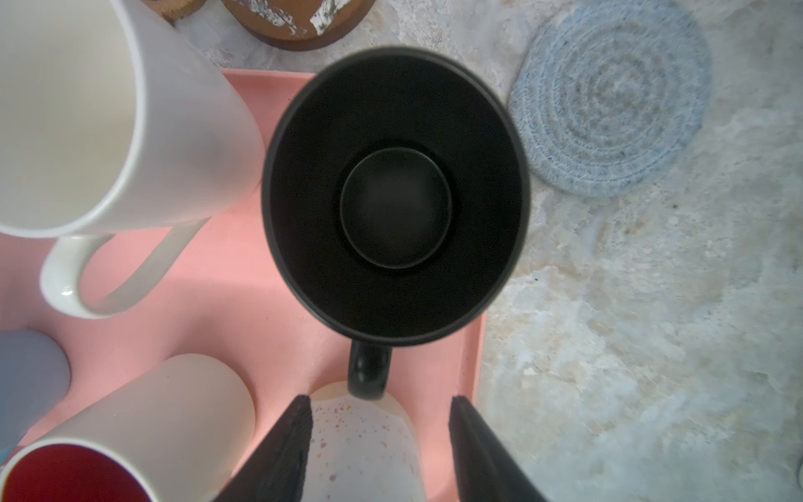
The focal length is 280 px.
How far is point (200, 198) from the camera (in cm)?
12.4
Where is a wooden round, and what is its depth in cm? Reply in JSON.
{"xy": [297, 25], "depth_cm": 16.9}
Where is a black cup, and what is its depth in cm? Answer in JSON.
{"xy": [397, 180], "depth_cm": 17.6}
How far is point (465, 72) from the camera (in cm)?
8.2
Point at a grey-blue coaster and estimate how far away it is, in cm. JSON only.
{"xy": [612, 93], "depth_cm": 16.8}
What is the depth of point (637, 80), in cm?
16.6
